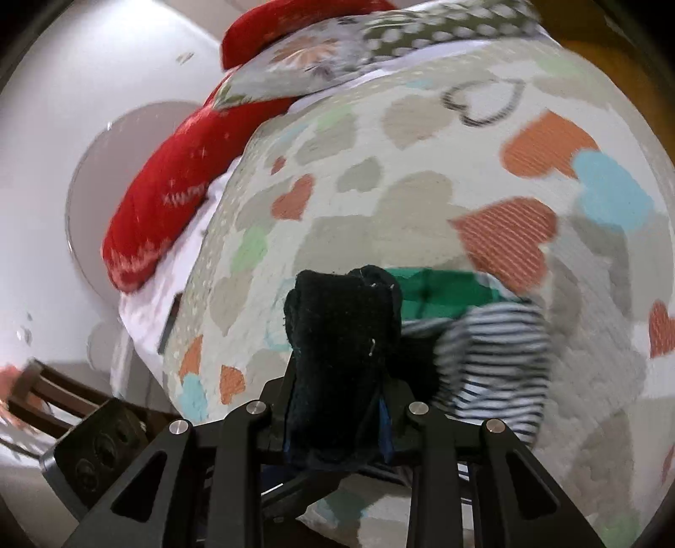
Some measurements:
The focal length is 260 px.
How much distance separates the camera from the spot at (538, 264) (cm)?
15.0 cm from the camera.

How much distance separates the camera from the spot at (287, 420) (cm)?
7.5 cm from the camera.

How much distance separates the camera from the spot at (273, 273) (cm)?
34.0 cm from the camera.

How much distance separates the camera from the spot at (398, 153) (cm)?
28.1 cm from the camera.

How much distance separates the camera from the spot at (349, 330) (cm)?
9.0 cm from the camera.

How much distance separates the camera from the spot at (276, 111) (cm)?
58.8 cm from the camera.

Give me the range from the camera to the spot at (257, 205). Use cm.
It's about 44.6 cm away.

